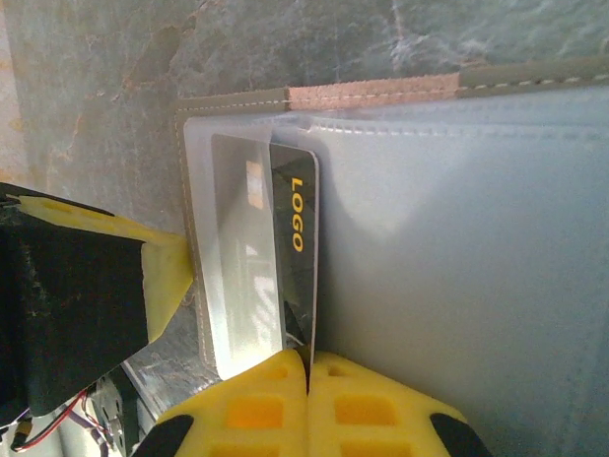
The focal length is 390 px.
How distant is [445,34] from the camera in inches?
2.68

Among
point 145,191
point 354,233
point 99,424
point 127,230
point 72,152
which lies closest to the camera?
point 354,233

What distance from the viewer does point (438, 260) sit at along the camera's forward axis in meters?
0.067

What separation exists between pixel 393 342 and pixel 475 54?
0.055 meters

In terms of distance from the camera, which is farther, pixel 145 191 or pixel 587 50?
pixel 145 191

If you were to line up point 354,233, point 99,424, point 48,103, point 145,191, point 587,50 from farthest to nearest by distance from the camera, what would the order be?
point 99,424, point 48,103, point 145,191, point 354,233, point 587,50

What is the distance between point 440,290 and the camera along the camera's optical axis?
0.222 ft

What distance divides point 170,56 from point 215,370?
12.8 centimetres

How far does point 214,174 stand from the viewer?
0.429ft

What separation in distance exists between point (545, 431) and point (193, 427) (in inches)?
2.24

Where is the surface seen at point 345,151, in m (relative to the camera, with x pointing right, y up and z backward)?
(0.008, 0.016, -0.078)

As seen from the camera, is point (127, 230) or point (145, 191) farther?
point (145, 191)

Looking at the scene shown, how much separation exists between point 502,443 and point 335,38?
8.7cm

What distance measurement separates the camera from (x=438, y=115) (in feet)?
0.212

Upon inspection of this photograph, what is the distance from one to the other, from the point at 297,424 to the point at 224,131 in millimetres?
90

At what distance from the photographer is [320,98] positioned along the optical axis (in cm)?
9.2

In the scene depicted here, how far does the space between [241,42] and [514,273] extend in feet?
0.313

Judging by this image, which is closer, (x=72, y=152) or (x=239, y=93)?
(x=239, y=93)

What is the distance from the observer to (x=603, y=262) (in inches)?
2.08

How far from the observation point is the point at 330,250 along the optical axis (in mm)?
85

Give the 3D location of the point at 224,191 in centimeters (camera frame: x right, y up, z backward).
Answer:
(-2.6, 1.2, -12.6)

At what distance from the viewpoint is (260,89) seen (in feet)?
0.358

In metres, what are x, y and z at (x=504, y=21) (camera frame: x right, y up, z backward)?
(0.032, 0.033, -0.061)
